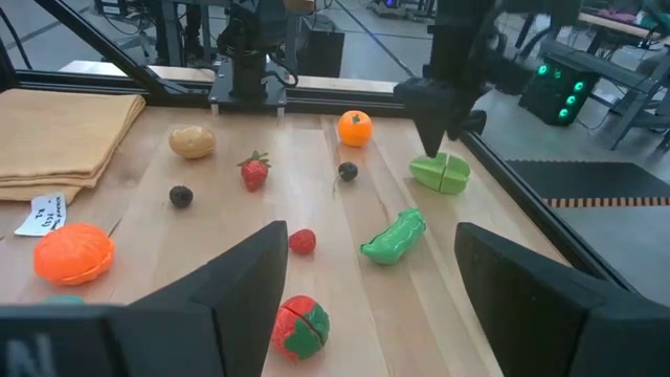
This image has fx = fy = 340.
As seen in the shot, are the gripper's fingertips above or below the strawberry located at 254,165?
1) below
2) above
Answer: 1
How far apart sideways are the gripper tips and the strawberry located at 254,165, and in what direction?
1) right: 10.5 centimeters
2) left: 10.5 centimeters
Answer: 2
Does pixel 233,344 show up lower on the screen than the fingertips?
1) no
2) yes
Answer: 2
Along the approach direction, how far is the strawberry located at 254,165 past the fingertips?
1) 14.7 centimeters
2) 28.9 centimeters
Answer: 2
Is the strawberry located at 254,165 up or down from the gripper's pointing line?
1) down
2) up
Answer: 1
